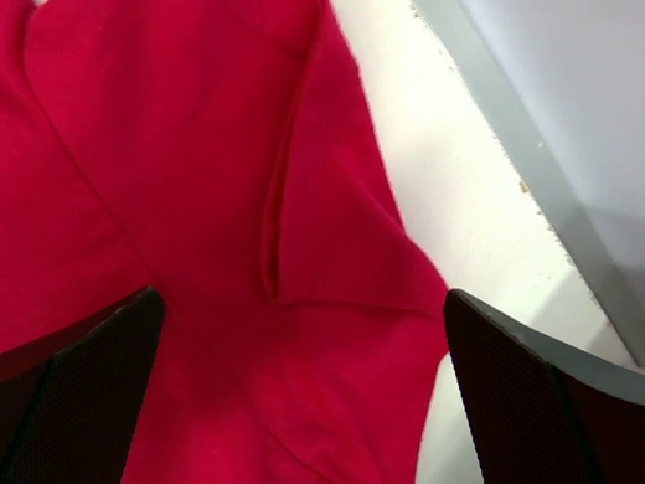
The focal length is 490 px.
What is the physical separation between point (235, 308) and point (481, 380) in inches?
3.19

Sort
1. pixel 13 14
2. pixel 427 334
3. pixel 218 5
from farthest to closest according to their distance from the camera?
pixel 427 334
pixel 218 5
pixel 13 14

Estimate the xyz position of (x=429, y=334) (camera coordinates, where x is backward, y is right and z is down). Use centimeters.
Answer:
(-19.7, 4.3, 3.7)

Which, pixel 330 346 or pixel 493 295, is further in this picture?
pixel 493 295

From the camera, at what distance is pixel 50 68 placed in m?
0.13

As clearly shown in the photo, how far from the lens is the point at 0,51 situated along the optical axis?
0.415 feet

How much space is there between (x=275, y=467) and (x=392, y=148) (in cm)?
12.4

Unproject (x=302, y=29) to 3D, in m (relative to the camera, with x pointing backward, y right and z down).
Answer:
(-0.161, -0.007, -0.071)

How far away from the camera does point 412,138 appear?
187mm

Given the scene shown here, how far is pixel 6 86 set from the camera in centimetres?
12.8

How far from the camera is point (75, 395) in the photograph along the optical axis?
94mm

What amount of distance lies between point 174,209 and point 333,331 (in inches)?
2.83

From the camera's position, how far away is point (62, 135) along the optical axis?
0.443ft

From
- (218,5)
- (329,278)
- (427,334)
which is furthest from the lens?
(427,334)

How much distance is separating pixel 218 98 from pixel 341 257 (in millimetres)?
69

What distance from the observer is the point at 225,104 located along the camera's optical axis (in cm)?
15.4

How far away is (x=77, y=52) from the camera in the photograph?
0.13 metres

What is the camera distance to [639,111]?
19.2 centimetres

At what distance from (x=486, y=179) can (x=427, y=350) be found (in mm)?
75

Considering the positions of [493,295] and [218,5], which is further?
[493,295]

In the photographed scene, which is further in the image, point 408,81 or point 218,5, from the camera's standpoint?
point 408,81

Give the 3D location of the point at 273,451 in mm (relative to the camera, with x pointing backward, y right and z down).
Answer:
(-173, -18, 75)

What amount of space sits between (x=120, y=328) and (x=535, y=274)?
0.18 metres
